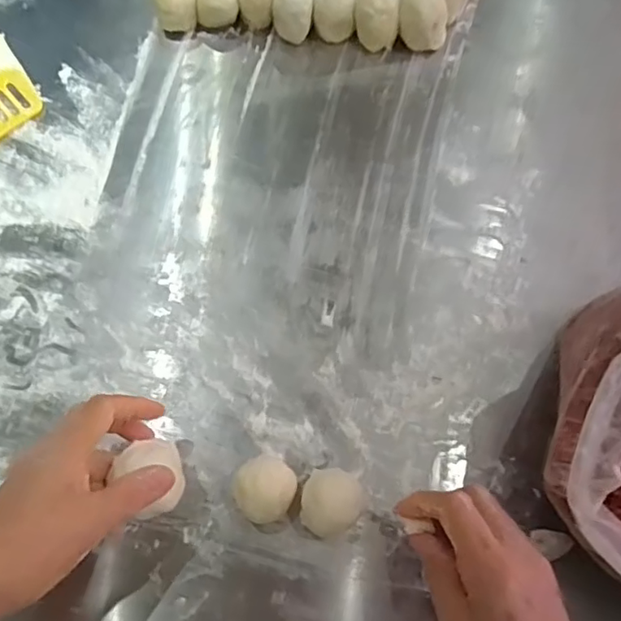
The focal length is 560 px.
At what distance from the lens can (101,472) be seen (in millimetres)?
341

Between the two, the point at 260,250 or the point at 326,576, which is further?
the point at 260,250

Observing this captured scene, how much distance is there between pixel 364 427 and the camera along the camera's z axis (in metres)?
0.432

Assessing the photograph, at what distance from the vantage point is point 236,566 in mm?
390

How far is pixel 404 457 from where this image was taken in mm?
425

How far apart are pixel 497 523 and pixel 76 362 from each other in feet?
1.078

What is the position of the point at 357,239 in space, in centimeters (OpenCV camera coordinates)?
(3.9, -5.9, 49.4)

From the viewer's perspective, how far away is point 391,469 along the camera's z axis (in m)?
0.420

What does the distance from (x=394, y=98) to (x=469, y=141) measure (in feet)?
0.261

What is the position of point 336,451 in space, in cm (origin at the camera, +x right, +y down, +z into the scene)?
(1.9, 11.0, 42.4)

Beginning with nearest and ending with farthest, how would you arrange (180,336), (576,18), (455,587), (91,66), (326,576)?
(455,587) → (326,576) → (180,336) → (91,66) → (576,18)

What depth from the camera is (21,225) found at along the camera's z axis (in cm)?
47.6

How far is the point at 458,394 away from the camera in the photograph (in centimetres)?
44.7

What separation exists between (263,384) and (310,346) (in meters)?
0.049

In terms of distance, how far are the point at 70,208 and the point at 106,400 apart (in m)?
0.225

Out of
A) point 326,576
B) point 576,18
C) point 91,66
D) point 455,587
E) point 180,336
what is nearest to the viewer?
point 455,587

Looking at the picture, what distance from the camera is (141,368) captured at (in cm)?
43.5

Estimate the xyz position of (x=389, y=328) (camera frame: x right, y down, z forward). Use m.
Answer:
(0.064, 0.017, 0.466)

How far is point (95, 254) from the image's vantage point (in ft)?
1.544

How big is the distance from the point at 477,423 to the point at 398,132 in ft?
0.895

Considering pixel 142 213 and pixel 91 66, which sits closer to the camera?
pixel 142 213

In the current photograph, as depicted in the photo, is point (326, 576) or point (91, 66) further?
point (91, 66)

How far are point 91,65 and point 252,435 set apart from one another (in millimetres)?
382
